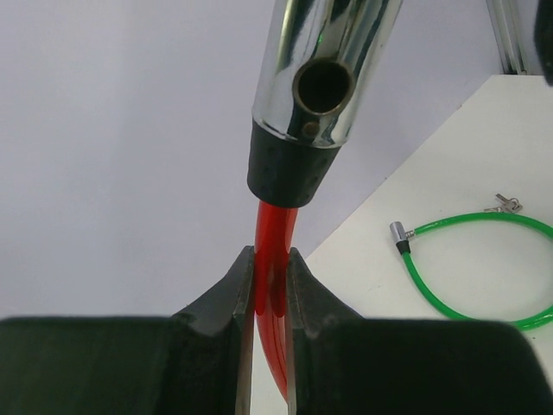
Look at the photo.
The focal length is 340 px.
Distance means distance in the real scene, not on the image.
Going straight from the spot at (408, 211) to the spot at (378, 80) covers 24.6 centimetres.
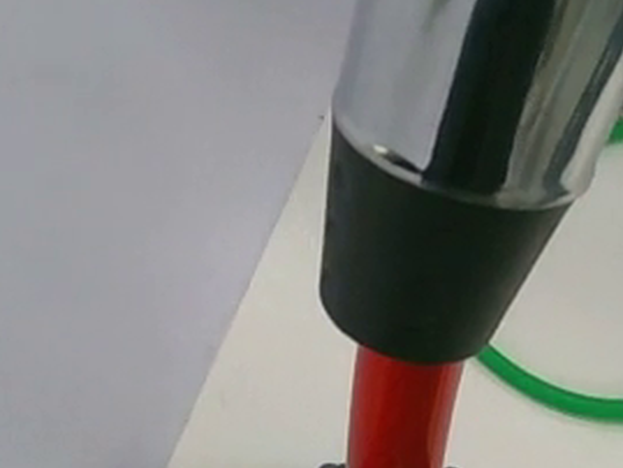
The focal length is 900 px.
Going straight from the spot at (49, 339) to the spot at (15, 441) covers 6.7 centimetres.
